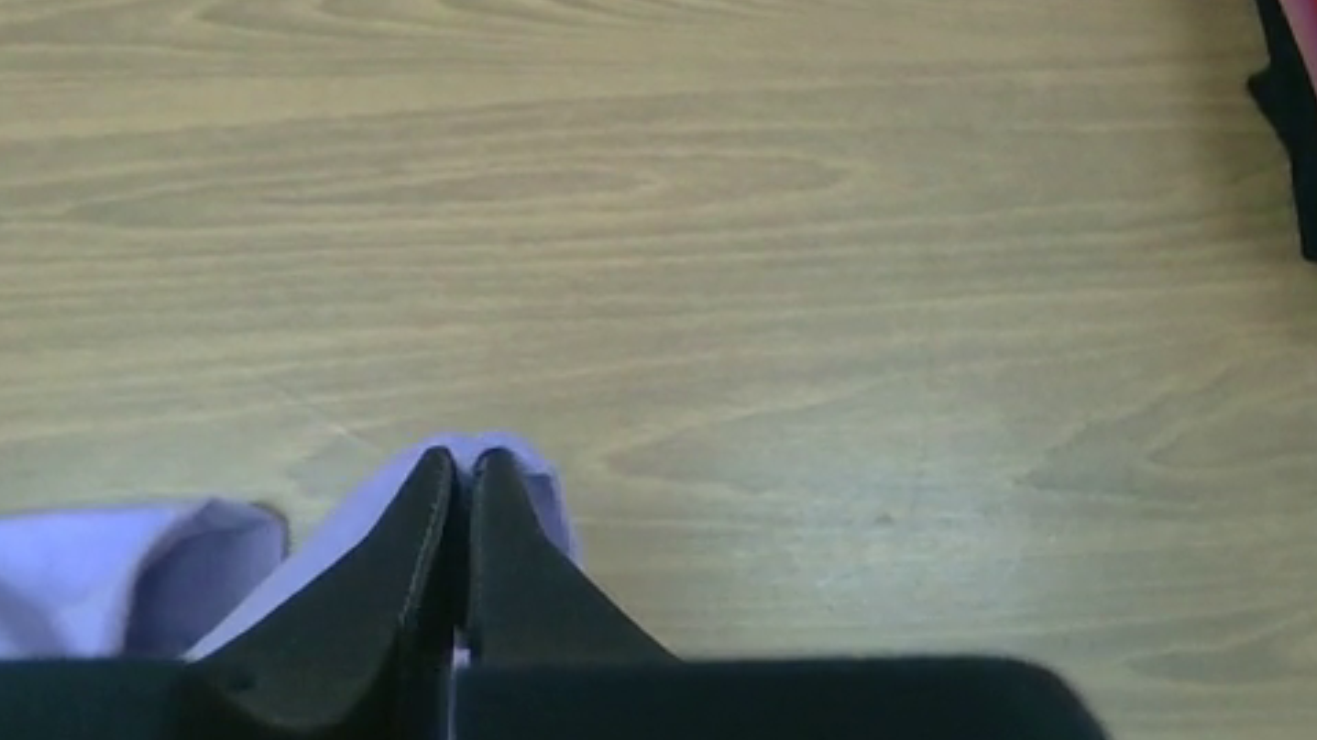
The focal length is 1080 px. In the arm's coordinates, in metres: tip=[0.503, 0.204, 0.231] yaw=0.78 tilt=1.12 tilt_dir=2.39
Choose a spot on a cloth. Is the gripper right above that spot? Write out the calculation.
Cloth: pixel (1299, 94)
Where the gripper would land: (551, 550)
Gap right in the image ≈ 0.248 m
Gap up in the image ≈ 0.140 m
Image right, in the arm's axes = (cos(yaw), sin(yaw)) = (cos(0.78), sin(0.78)) = (0.711, 0.703)
Image up, in the arm's axes = (-sin(yaw), cos(yaw)) = (-0.703, 0.711)
Move = gap right × image right + gap up × image up = 0.248 × (0.711, 0.703) + 0.140 × (-0.703, 0.711) = (0.078, 0.274) m
Goal = tip + move = (0.503, 0.204) + (0.078, 0.274) = (0.581, 0.478) m
Distance to move = √(0.078² + 0.274²) = 0.285 m
Lined up (within 0.02 m)? 0.285 ≥ 0.02, so no
